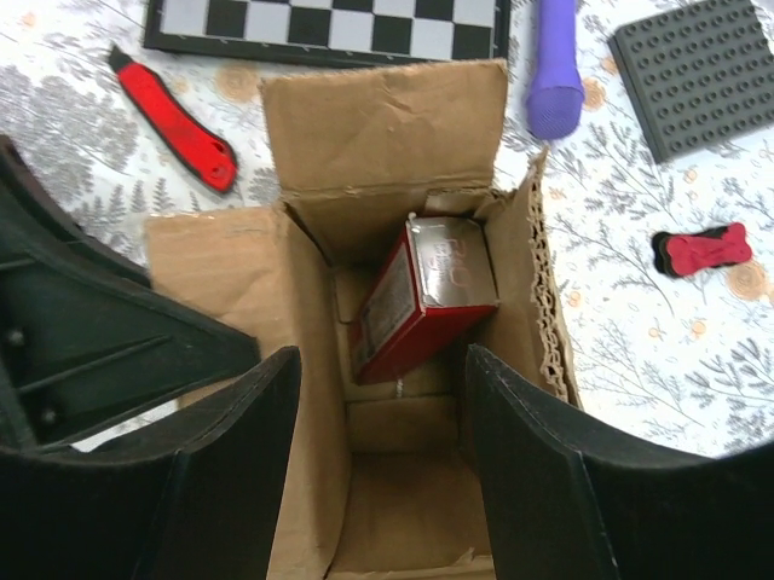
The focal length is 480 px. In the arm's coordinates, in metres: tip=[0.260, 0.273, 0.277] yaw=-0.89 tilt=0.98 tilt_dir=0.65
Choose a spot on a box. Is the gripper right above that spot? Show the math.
Box: pixel (433, 289)
Where the gripper would land: (376, 350)
Offset right in the picture ≈ 0.025 m
Offset up in the picture ≈ 0.029 m
Picture right, in the arm's axes = (cos(yaw), sin(yaw)) = (cos(-0.89), sin(-0.89)) = (0.629, -0.777)
Picture up, in the arm's axes = (-sin(yaw), cos(yaw)) = (0.777, 0.629)
Move = offset right × picture right + offset up × picture up = 0.025 × (0.629, -0.777) + 0.029 × (0.777, 0.629) = (0.038, -0.001) m
New position = tip + move = (0.260, 0.273) + (0.038, -0.001) = (0.298, 0.272) m
Length of the move = √(0.038² + (-0.001)²) = 0.038 m
Lined up (within 0.02 m)? 0.038 ≥ 0.02, so no
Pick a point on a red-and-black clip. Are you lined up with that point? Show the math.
Red-and-black clip: pixel (683, 254)
Where the gripper would land: (376, 350)
Offset right in the picture ≈ 0.269 m
Offset up in the picture ≈ 0.082 m
Picture right, in the arm's axes = (cos(yaw), sin(yaw)) = (cos(-0.89), sin(-0.89)) = (0.629, -0.777)
Picture up, in the arm's axes = (-sin(yaw), cos(yaw)) = (0.777, 0.629)
Move = offset right × picture right + offset up × picture up = 0.269 × (0.629, -0.777) + 0.082 × (0.777, 0.629) = (0.233, -0.157) m
New position = tip + move = (0.260, 0.273) + (0.233, -0.157) = (0.493, 0.116) m
Length of the move = √(0.233² + (-0.157)²) = 0.281 m
Lined up (within 0.02 m)? 0.281 ≥ 0.02, so no
